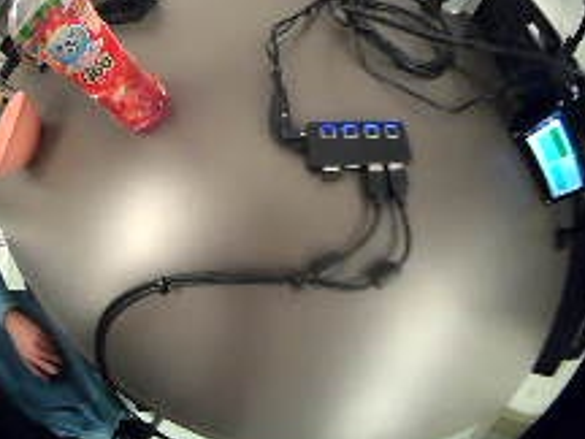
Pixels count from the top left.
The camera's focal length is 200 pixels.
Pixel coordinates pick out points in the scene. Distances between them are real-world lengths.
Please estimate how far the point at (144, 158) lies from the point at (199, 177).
2.7 in.
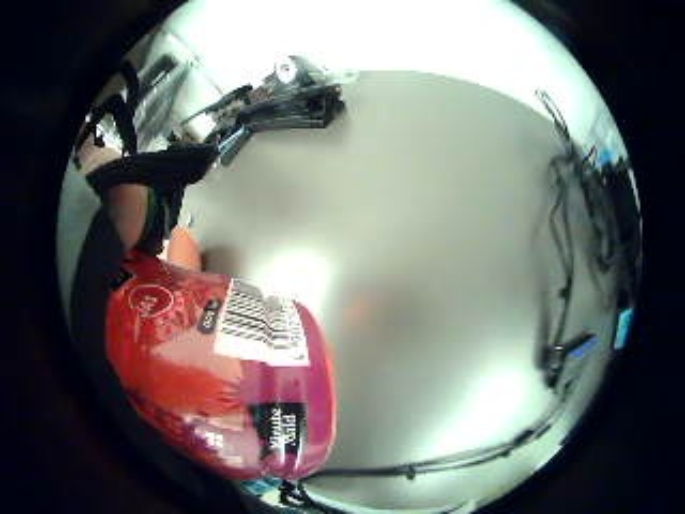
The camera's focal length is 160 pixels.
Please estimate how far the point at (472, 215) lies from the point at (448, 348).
4.4 in.
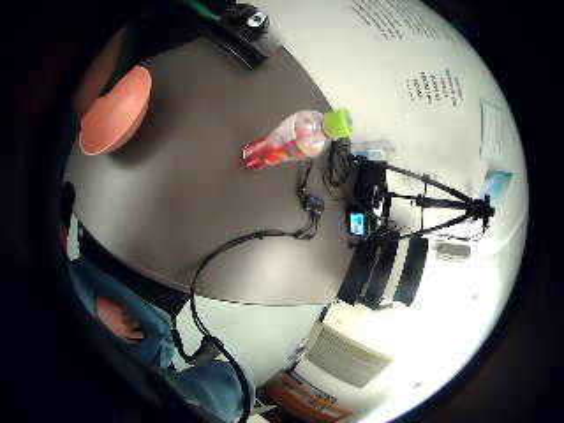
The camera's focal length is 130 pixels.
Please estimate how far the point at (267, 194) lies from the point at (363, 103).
19.3 in.
